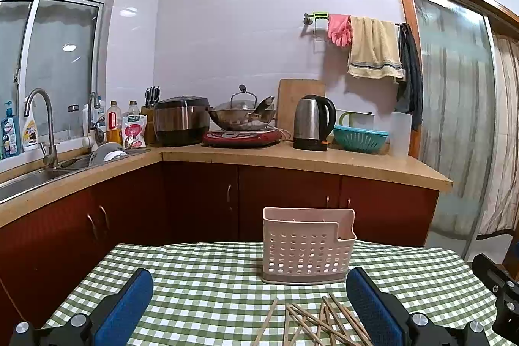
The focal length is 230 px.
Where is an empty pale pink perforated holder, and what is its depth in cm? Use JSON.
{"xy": [306, 251], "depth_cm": 42.7}
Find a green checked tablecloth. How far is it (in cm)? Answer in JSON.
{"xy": [193, 301], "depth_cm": 40.8}
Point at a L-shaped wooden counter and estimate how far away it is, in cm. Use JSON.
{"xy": [288, 157], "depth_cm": 76.1}
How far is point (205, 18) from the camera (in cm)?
117.3
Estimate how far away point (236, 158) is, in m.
0.82
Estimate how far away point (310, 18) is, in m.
0.94
